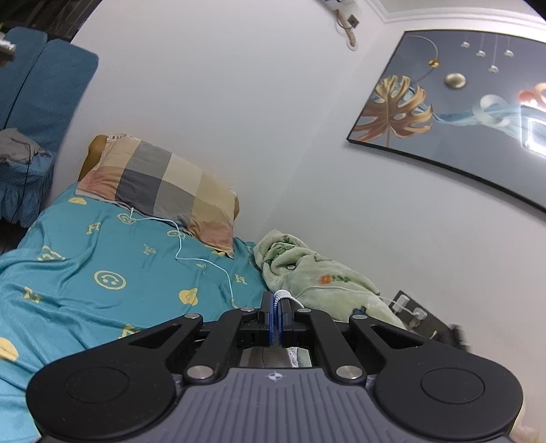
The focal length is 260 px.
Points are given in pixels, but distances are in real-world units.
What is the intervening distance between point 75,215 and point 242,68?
1116 mm

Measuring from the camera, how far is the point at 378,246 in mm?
1025

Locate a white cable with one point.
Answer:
(195, 259)

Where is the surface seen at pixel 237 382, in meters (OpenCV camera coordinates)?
(-0.010, 0.037, 0.058)

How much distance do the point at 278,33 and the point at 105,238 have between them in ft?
4.643

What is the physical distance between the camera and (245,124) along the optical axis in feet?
4.325

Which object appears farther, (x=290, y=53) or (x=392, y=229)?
(x=290, y=53)

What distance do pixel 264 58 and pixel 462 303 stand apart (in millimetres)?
1523

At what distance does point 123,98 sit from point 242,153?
0.734 m

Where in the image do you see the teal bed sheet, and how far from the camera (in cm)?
[137,273], 55.7 cm

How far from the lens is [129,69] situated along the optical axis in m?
0.893

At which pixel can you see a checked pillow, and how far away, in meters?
(160,187), 0.978 meters

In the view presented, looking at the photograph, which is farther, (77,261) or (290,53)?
(290,53)

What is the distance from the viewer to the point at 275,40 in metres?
1.165

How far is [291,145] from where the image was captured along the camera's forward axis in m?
1.510

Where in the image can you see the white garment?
(284, 295)

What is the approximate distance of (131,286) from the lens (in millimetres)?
501

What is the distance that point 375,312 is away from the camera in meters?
0.604

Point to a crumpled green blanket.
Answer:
(307, 269)

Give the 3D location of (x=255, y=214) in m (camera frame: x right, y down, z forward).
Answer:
(-0.128, -0.145, 1.584)

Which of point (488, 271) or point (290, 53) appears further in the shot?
point (290, 53)

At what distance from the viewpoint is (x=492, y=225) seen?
674mm
